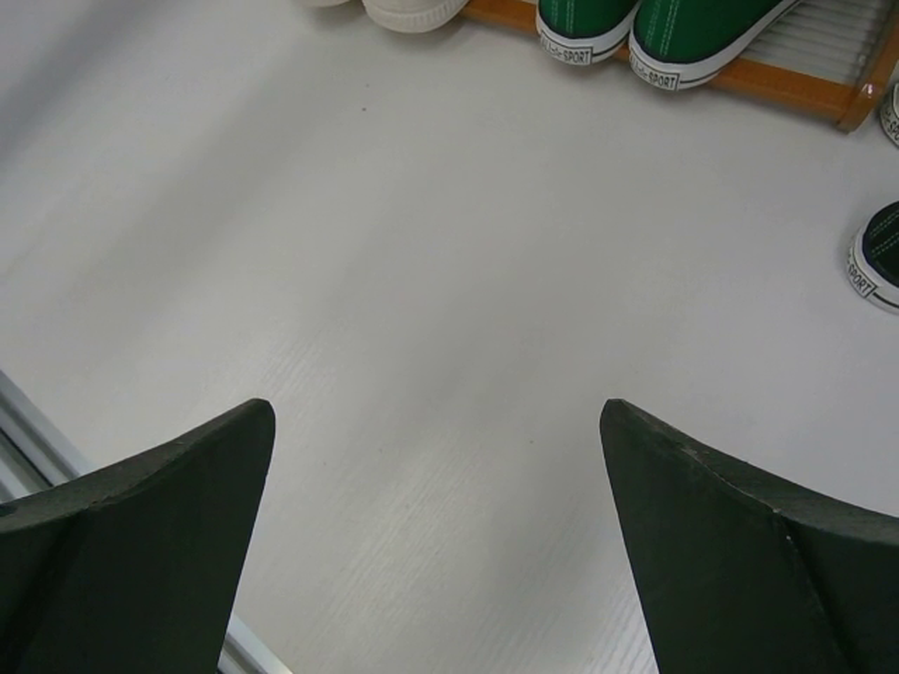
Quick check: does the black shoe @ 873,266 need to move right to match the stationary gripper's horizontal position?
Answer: No.
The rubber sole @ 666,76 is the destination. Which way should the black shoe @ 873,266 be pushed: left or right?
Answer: left
